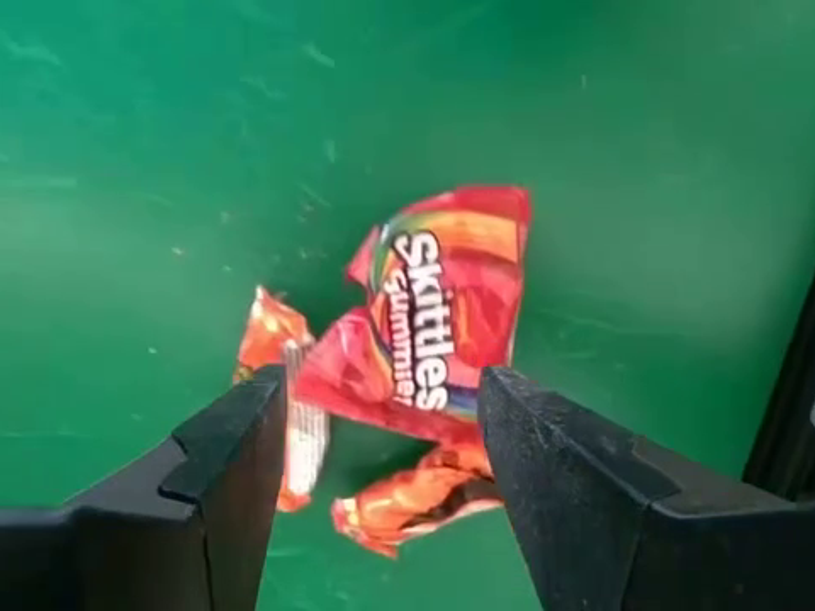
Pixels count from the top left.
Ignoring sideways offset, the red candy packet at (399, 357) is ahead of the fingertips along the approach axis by 59 millimetres.
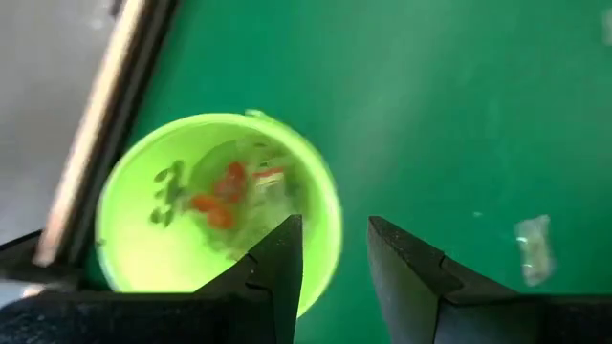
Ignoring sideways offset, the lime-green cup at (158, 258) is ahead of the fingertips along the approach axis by 99 millimetres.
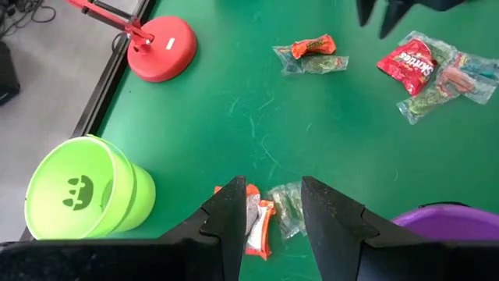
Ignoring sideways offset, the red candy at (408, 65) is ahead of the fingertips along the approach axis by 308 millimetres.
